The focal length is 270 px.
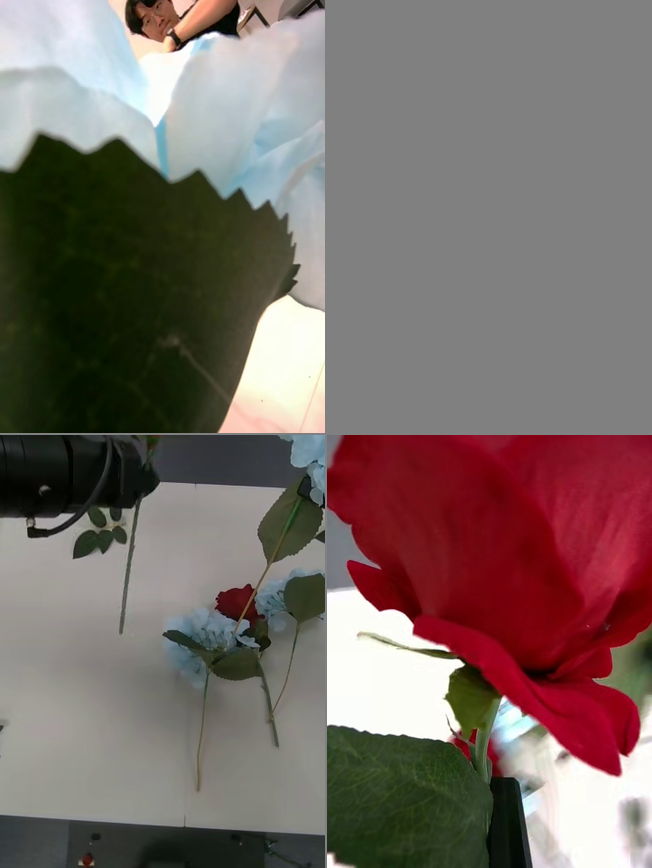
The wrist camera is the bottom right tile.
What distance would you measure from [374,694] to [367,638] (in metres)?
0.097

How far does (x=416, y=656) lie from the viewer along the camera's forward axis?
0.467 metres

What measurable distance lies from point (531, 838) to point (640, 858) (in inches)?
11.72

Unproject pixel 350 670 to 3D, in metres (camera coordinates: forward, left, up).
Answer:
(0.393, 0.205, -0.028)

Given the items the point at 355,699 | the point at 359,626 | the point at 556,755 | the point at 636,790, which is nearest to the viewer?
the point at 355,699

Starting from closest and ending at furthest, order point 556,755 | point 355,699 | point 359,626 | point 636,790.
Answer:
point 355,699 → point 359,626 → point 556,755 → point 636,790

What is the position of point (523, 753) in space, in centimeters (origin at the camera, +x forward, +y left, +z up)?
(49.8, -6.6, -19.3)

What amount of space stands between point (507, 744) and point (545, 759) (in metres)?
0.098

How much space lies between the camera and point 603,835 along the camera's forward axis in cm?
51.9

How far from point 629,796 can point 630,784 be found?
3.3 centimetres

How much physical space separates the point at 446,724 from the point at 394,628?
191 millimetres

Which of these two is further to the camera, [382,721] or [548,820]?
[548,820]

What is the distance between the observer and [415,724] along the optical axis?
41.1cm

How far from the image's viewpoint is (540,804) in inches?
18.52

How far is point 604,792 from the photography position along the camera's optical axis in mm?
573

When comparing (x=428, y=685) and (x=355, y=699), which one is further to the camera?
(x=428, y=685)

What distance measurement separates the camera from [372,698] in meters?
0.392

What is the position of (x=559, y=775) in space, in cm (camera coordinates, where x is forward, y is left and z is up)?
(52.5, -14.4, -24.7)

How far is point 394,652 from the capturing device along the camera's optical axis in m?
0.446

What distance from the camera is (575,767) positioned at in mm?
557

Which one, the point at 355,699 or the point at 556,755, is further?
the point at 556,755

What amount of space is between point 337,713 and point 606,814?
555 millimetres

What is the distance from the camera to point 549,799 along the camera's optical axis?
1.592 ft
